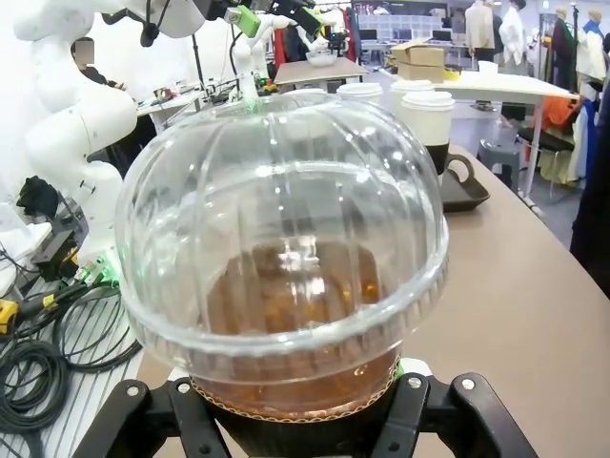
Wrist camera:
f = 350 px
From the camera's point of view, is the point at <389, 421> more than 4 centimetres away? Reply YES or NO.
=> YES
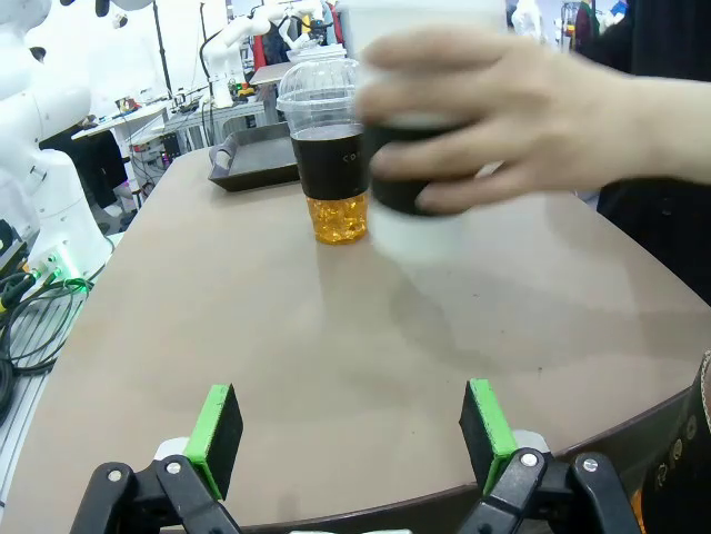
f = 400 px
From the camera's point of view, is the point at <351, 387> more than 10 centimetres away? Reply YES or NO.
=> YES
